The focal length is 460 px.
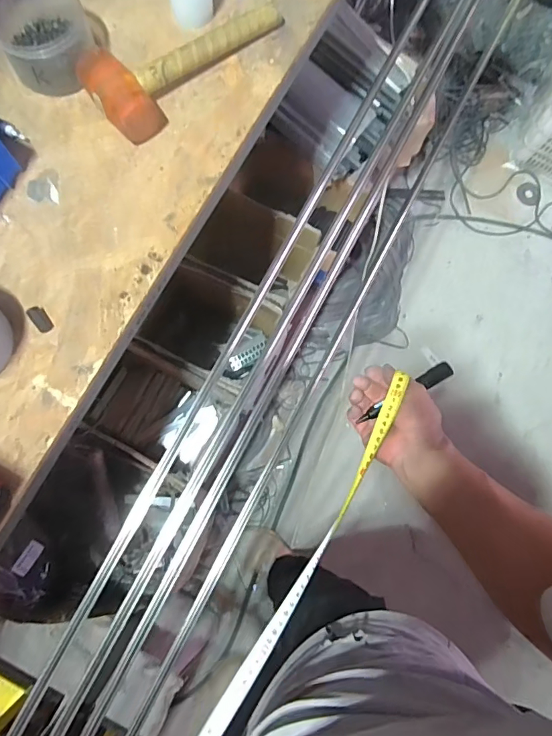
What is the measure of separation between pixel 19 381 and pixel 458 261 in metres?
1.466

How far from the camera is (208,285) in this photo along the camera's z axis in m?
1.430

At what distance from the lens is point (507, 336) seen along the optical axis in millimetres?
1556

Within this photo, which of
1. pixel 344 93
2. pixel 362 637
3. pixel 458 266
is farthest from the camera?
pixel 458 266

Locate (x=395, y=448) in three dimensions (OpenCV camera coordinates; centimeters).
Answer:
(13.3, 8.9, 51.0)

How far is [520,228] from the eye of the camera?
5.346ft

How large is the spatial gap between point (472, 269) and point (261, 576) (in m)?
1.220

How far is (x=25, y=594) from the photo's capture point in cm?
94.4

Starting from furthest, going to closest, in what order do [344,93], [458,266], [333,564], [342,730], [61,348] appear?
[458,266] → [333,564] → [344,93] → [61,348] → [342,730]

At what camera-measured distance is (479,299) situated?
157.4 centimetres

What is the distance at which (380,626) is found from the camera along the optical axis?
0.525m

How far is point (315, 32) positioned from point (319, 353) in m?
0.957

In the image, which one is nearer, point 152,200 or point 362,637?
point 362,637

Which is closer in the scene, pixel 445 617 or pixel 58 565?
pixel 58 565

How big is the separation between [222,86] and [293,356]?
87.1cm

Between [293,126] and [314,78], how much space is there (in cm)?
15.5

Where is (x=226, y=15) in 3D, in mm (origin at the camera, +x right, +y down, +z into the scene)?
(-70, -502, 654)

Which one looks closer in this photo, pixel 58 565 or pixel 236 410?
pixel 58 565

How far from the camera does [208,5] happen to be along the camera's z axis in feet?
2.059

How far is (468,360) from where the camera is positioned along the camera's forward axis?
1.556 metres

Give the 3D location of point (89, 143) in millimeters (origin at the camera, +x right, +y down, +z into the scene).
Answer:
(-245, -294, 602)

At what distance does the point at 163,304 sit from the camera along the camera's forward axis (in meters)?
1.390

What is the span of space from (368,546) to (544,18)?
2086 mm
